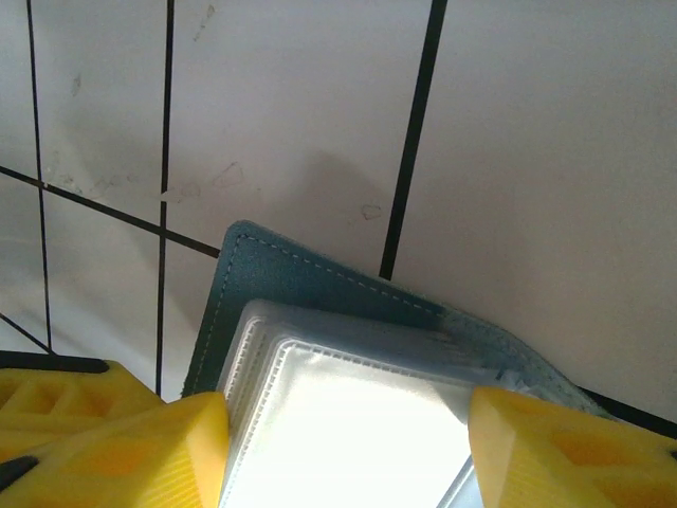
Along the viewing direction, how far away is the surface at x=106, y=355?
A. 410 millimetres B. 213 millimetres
B.
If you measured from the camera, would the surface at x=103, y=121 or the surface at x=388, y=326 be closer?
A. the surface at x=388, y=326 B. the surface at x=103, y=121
A.
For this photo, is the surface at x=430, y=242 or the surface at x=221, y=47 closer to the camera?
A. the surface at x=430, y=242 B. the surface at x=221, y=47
A.
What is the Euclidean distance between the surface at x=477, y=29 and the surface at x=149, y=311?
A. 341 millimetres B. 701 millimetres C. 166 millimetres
C.
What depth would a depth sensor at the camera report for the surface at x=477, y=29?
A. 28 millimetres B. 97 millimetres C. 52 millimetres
B.
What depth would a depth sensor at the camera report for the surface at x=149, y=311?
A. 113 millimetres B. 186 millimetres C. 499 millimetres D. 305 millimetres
B.
